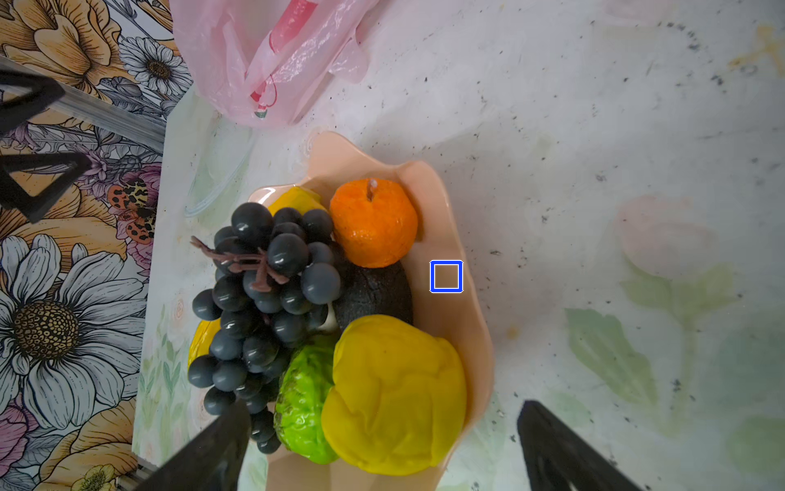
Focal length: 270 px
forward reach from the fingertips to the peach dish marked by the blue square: 8 cm
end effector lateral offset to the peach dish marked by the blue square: 3 cm to the right
